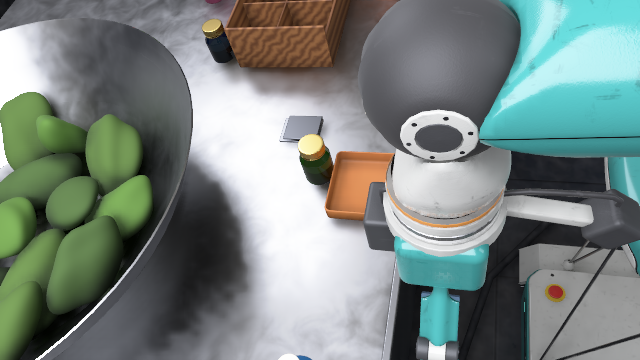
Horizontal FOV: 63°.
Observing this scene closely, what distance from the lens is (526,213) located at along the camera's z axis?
29.0 centimetres

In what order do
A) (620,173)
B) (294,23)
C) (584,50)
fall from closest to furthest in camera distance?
1. (584,50)
2. (620,173)
3. (294,23)

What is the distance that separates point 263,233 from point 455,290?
863mm

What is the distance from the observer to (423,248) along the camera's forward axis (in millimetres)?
285

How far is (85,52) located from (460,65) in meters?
1.087

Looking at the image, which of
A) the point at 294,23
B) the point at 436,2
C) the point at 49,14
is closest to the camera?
the point at 436,2

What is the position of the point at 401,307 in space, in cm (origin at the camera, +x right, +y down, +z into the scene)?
(19.1, 29.8, 122.4)

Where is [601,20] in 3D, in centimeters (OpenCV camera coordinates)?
(9.4, -5.3, 17.5)

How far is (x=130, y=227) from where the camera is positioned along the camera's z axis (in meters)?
0.904

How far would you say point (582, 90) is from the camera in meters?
0.178

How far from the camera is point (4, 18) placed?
152.8cm

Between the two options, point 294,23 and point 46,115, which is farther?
point 294,23

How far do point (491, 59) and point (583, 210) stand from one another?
0.476ft

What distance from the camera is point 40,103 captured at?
3.635ft

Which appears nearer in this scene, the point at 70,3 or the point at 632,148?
the point at 632,148

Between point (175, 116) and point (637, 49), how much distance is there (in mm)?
874

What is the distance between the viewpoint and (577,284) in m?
1.302

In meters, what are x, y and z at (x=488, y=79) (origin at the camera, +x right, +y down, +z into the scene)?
(0.061, -0.036, 0.190)

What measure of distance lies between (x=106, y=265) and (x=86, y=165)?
1.104 feet

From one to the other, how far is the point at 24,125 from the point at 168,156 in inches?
13.97

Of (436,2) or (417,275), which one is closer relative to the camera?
(436,2)

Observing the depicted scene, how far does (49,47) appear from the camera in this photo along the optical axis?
111.5 cm

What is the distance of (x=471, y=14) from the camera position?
0.631 ft
